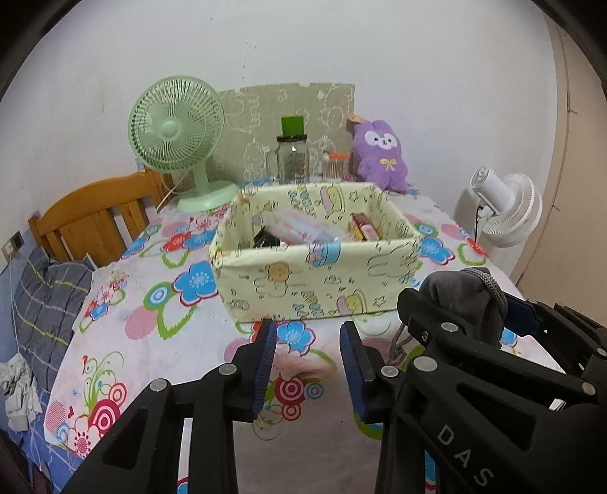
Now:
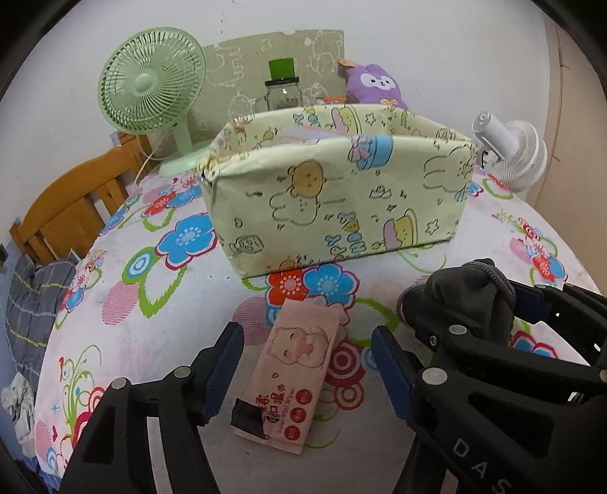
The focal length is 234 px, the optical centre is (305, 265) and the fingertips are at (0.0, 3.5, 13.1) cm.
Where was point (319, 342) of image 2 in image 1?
[279, 374]
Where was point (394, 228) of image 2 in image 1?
[345, 302]
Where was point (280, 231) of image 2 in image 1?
[261, 299]
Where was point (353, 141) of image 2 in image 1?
[310, 249]
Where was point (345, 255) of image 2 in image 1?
[308, 317]
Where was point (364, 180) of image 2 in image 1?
[319, 273]
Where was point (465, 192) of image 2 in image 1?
[410, 276]
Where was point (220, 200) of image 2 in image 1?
[222, 278]
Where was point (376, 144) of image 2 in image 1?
[327, 250]
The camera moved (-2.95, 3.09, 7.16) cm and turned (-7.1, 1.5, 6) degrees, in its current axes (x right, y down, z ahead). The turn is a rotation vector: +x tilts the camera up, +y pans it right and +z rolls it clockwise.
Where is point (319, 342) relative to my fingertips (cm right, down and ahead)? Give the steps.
Same point in image 1: (279, 374)
Lens distortion: too large to triangulate
Depth by eye ≈ 13.1 cm
Right of the camera ≈ 0.8 cm
Down from the camera ≈ 4.5 cm
Offset = (right, down, depth) - fingertips = (0.8, 4.5, 13.1) - (0.0, 3.5, 13.1) = (0.8, 1.0, 0.0) cm
Is that point where the fingertips would close? yes
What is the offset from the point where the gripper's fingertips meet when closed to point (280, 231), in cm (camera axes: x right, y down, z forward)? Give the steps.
Same point in image 1: (261, 299)
Lens distortion: small
With the camera's turn undone = (261, 299) rotated by (7.1, -1.5, -6) degrees = (257, 275)
Disparity in y = 275 - 231 = 44 px
Pixels from centre = 275 - 265 = 10 px
Depth = (focal length * move down - pixels from centre * move ahead) / disparity = (234 * 3.09 - 10 * 7.16) / 44 = (723.06 - 71.6) / 44 = 651.46 / 44 = 14.8 cm
Right of the camera = (x - centre x) * depth / focal length = (280 - 305) * 14.8 / 234 = -1.6 cm
Down from the camera = (y - centre y) * depth / focal length = (231 - 265) * 14.8 / 234 = -2.2 cm
Offset = (right, down, depth) - fingertips = (-1.6, -2.2, 14.8) - (0.0, 3.5, 13.1) = (-1.6, -5.7, 1.7) cm
Is that point where the fingertips would close? no
